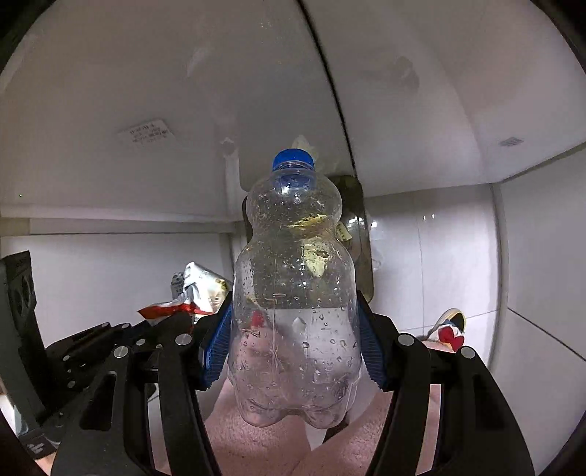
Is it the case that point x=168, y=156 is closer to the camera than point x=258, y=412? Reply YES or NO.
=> NO.
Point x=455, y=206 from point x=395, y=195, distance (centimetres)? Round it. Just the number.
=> 20
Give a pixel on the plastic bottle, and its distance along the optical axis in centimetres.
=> x=293, y=292, 9 centimeters
